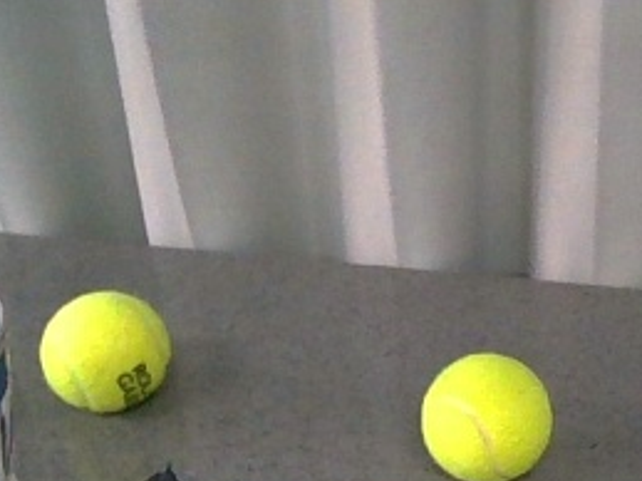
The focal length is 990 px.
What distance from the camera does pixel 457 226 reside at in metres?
0.720

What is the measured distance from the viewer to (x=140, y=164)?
0.752 m

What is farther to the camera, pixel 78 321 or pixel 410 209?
pixel 410 209

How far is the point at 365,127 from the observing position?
68.6cm

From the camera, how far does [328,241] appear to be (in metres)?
0.763

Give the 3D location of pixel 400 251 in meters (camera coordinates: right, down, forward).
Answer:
(0.059, 0.008, 0.722)

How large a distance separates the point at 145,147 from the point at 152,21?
0.324ft

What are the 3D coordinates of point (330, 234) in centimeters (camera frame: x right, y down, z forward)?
(0.9, -0.4, 75.7)

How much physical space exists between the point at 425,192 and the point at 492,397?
0.810 ft

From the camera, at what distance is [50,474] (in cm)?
55.7

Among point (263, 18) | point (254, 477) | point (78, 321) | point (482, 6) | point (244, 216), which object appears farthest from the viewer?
point (244, 216)

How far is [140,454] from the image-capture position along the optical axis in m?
0.563

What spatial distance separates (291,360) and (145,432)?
102 mm

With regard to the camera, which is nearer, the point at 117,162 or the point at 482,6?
the point at 482,6

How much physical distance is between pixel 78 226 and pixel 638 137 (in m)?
0.443

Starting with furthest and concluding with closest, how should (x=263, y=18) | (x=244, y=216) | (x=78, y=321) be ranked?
1. (x=244, y=216)
2. (x=263, y=18)
3. (x=78, y=321)

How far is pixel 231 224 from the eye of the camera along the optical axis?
2.520 ft

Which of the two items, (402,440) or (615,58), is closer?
(402,440)

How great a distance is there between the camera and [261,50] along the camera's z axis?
0.705 meters

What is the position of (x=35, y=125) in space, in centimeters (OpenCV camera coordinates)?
(-20.5, -8.4, 77.8)

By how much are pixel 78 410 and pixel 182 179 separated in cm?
20.2

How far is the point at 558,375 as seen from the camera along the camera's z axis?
0.595 meters

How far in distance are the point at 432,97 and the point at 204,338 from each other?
0.720ft
